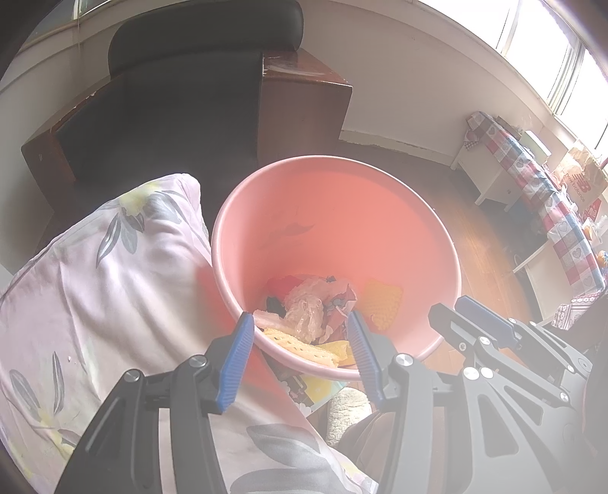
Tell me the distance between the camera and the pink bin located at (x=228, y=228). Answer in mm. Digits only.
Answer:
187
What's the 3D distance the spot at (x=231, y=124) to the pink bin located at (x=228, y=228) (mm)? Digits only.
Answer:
538
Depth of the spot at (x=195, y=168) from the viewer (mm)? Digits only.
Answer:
450
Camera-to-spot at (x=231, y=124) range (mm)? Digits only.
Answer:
566
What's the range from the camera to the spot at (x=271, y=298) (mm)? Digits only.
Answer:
352
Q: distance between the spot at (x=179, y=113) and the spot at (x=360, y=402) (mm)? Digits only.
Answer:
1013
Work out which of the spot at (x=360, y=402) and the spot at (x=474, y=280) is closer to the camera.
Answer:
spot at (x=360, y=402)
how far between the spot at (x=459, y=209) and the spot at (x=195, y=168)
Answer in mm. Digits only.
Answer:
1323
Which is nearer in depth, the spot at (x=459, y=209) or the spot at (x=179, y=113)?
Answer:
spot at (x=179, y=113)
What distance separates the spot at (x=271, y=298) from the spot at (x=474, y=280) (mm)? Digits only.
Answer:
968
